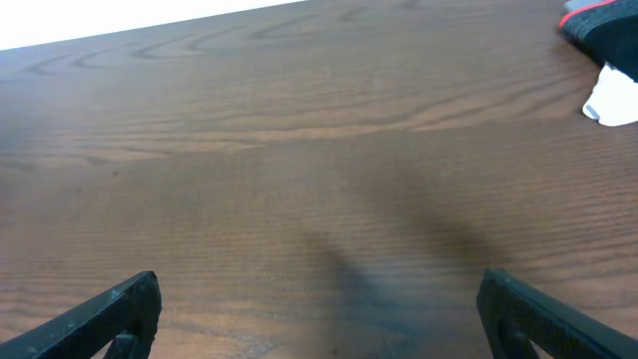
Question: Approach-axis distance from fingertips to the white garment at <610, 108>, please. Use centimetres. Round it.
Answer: 21 centimetres.

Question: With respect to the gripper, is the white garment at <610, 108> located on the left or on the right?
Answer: Right.

